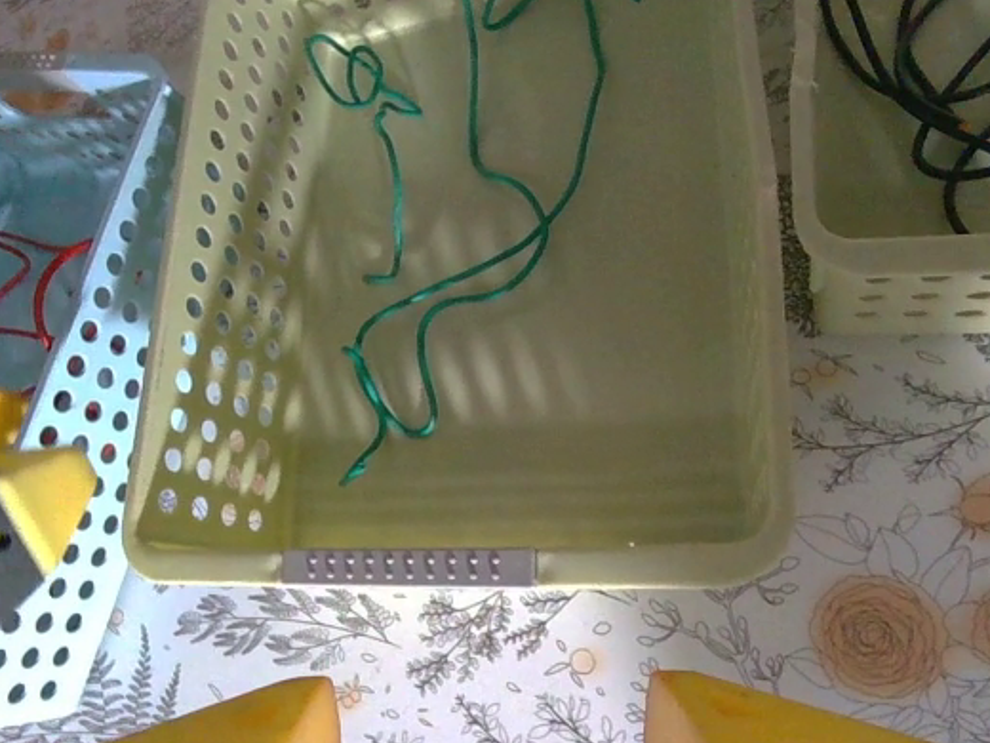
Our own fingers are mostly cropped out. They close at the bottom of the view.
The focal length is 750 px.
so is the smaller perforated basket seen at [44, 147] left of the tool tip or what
Yes.

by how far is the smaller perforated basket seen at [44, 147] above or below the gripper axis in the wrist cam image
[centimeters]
Roughly 4.0 cm up.

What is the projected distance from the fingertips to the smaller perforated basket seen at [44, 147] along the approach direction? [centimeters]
Still 37.1 cm.

